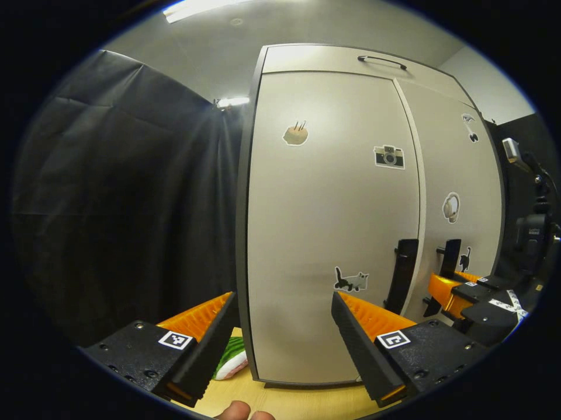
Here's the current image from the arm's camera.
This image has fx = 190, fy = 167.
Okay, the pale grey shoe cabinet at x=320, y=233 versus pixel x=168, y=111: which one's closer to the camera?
The pale grey shoe cabinet at x=320, y=233 is nearer the lens.
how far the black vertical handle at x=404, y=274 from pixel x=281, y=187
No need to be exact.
They're about 22 cm apart.
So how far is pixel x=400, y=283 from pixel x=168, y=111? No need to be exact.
Roughly 85 cm.
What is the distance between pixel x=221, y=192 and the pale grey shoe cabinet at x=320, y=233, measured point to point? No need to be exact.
Roughly 60 cm in a straight line.
